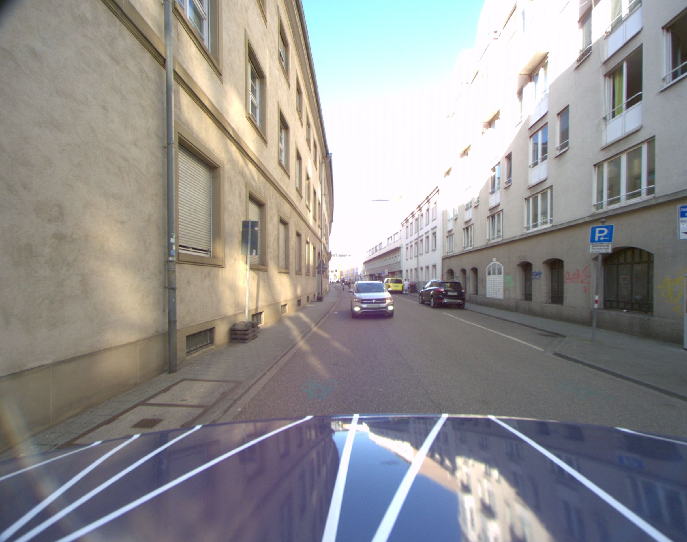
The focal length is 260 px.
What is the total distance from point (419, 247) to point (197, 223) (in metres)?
27.0

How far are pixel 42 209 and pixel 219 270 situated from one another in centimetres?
327

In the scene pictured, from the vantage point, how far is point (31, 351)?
2658mm

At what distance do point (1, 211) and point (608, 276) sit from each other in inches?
536

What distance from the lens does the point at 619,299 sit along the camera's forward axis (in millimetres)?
7453

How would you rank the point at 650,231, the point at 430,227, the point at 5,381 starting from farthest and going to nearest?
the point at 430,227 > the point at 650,231 > the point at 5,381

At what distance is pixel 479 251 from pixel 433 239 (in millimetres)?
9772

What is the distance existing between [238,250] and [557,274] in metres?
11.6

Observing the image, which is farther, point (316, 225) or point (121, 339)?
point (316, 225)

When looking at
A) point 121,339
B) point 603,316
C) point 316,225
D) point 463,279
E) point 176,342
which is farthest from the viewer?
point 316,225

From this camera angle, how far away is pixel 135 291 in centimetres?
385

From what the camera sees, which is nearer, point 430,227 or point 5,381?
point 5,381

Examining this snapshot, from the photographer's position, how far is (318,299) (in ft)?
59.7

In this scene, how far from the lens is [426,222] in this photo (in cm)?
2764

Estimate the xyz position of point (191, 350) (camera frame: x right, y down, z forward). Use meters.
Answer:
(-2.87, 1.52, 5.07)

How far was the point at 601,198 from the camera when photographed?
26.2 feet

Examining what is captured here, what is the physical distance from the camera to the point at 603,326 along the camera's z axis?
24.5 ft

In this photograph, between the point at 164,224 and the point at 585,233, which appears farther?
the point at 585,233

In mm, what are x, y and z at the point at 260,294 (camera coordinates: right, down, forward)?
(-2603, 758, 8421)

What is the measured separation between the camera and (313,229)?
1852cm

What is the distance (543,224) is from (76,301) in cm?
1333

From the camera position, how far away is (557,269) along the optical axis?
9.95 m

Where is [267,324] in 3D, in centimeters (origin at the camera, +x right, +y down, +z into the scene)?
(-252, 182, 890)
